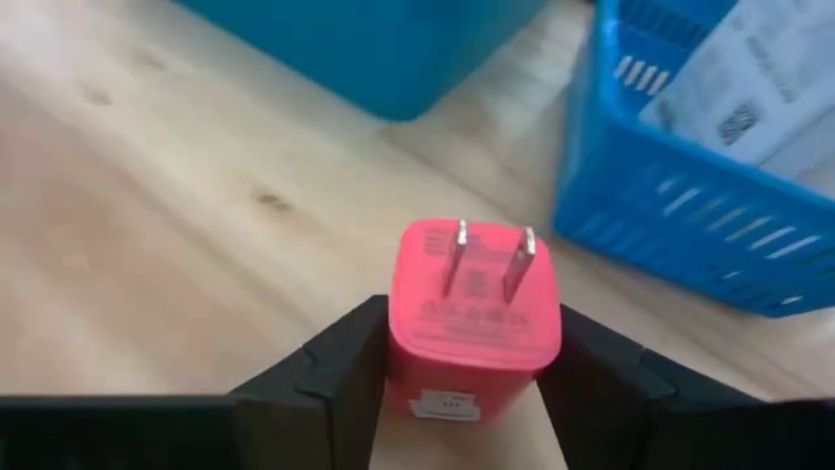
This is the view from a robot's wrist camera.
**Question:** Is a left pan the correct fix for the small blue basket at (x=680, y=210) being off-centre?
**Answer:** no

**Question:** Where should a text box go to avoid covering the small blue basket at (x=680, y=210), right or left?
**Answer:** left

